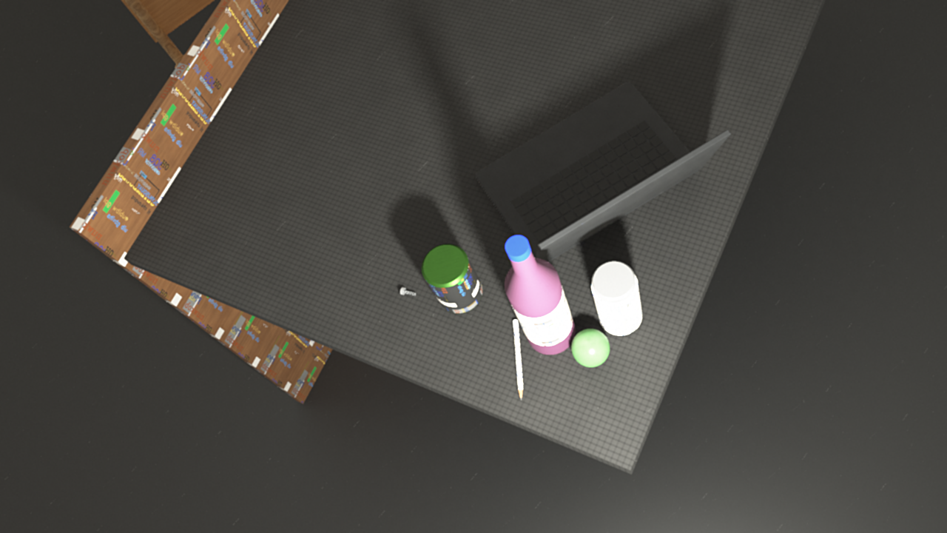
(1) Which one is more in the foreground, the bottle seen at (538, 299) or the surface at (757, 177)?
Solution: the bottle seen at (538, 299)
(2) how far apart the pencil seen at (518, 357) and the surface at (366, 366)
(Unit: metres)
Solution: 1.09 m
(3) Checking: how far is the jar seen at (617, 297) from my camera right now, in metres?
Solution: 1.28 m
